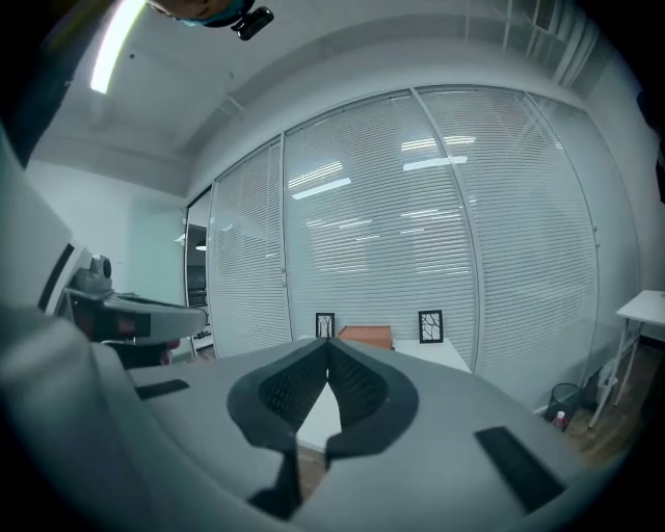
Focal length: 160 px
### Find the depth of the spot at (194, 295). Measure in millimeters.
2111 mm

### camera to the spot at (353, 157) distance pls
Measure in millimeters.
867 mm

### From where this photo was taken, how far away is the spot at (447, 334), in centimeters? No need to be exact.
62 cm

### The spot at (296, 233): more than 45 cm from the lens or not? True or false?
true

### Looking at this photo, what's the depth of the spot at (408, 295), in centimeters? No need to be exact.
71 cm

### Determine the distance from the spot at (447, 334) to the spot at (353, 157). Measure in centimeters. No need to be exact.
111 cm

